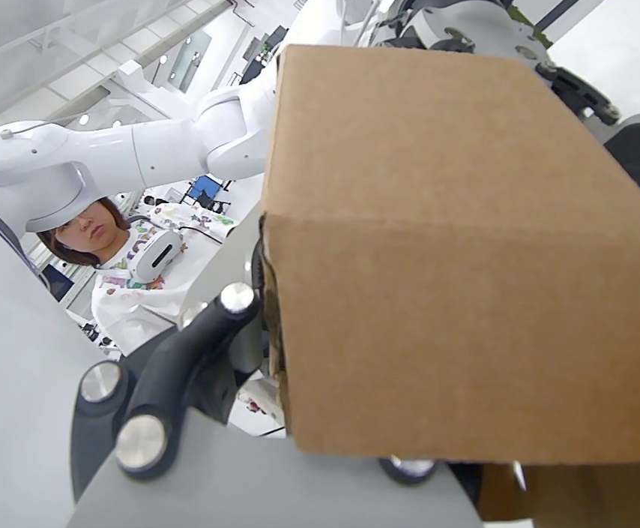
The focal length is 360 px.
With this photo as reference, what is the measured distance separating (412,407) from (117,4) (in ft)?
21.91

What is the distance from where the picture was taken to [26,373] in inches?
13.35

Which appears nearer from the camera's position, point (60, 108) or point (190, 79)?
point (60, 108)

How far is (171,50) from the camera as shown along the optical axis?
5.42 meters

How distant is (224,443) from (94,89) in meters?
6.12

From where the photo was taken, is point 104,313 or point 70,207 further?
point 104,313

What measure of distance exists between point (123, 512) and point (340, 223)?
0.184 feet

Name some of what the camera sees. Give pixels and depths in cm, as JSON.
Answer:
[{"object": "carton", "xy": [460, 267], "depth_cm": 6.5}]

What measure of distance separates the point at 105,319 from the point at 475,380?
95.4 cm

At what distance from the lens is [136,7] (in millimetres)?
4824

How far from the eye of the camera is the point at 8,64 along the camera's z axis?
364.4 cm

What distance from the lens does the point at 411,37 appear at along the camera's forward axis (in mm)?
168

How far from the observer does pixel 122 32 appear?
16.147 ft

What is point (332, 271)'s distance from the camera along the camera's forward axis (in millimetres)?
65

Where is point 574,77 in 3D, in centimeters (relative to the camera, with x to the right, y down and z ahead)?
(11.9, -8.5, 15.5)

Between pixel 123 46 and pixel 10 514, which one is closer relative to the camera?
pixel 10 514

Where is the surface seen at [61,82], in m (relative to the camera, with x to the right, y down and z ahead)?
(-3.604, -2.461, 4.280)

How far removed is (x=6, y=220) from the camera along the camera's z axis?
1.235ft
